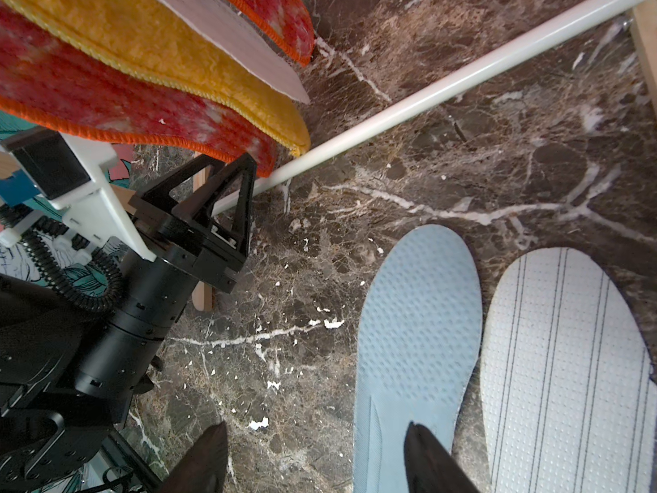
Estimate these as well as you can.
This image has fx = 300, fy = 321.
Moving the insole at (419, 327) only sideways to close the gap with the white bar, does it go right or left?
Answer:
Right
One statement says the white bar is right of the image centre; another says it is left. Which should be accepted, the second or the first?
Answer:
The first
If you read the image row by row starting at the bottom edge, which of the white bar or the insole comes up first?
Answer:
The insole
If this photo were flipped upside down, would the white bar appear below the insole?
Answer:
Yes
